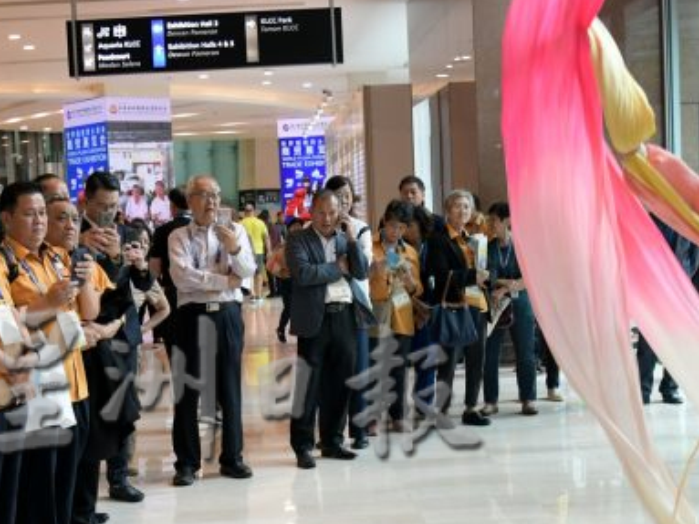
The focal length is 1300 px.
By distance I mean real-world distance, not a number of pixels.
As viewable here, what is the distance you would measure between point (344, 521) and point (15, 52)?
1122cm

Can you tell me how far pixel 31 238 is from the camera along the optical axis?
4.88 m

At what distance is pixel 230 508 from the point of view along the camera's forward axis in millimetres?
6400

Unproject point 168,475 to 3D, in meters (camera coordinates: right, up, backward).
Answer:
(-1.05, -1.24, -7.41)

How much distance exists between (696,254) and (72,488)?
475cm

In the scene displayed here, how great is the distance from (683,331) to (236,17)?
781 centimetres

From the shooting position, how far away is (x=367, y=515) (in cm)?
609

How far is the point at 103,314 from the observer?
642 centimetres

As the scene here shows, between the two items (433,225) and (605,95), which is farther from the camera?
(433,225)

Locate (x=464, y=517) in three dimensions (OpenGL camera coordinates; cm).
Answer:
(52, -117, -594)

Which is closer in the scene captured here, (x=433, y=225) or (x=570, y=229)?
(x=570, y=229)

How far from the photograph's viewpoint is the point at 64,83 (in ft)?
63.8

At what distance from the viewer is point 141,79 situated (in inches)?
625

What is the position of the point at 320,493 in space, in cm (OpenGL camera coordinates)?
(-15, -120, -668)

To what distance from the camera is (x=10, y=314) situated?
14.7 feet

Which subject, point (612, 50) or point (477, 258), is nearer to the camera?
point (612, 50)

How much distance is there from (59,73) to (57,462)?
13.8 m

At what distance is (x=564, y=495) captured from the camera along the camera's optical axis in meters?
6.33

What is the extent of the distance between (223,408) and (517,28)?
158 inches

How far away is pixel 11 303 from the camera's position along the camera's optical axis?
460cm

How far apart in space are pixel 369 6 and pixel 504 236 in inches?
239
